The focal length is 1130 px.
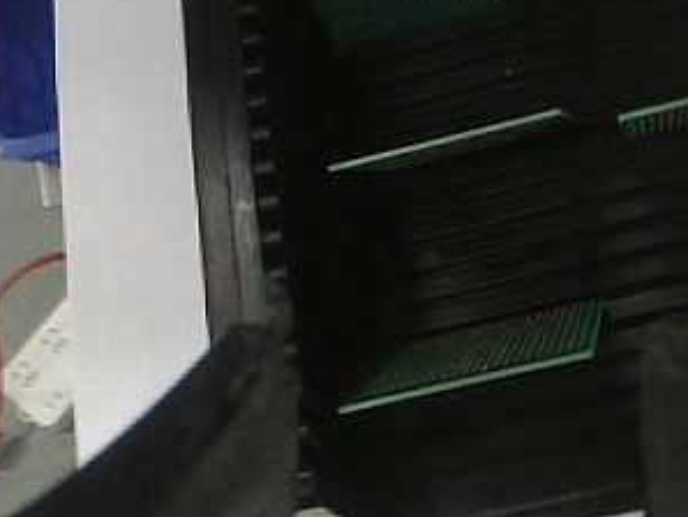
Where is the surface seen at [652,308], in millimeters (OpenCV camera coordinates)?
(87, 14, 318)

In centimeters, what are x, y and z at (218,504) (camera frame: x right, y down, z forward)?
(-0.9, 1.8, 8.9)

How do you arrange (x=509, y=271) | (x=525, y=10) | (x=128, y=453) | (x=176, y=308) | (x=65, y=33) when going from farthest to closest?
1. (x=65, y=33)
2. (x=176, y=308)
3. (x=525, y=10)
4. (x=509, y=271)
5. (x=128, y=453)

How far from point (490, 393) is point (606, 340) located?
0.036m

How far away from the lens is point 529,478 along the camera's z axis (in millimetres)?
315

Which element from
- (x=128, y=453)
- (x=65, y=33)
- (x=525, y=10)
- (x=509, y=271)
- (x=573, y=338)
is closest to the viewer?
(x=128, y=453)

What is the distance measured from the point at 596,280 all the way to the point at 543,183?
0.112 ft

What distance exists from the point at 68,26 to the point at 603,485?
253 mm

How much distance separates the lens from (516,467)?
316 mm

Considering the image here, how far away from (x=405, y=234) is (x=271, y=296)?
3.23 inches

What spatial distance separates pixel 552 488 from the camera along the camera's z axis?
1.030 ft

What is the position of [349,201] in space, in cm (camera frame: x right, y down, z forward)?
(0.2, -1.6, 33.1)

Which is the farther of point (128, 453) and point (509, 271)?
point (509, 271)

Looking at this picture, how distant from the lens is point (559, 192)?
336 mm

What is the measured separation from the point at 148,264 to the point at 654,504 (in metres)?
0.300

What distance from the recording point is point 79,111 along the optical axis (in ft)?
1.361

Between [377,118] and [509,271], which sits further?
[377,118]

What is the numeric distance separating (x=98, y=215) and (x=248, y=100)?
131 millimetres

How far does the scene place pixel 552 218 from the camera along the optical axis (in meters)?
0.335

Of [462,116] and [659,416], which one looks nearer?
[659,416]

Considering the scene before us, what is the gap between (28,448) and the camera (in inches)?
44.52

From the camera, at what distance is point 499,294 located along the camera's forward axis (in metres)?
0.332

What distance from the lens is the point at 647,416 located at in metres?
0.109
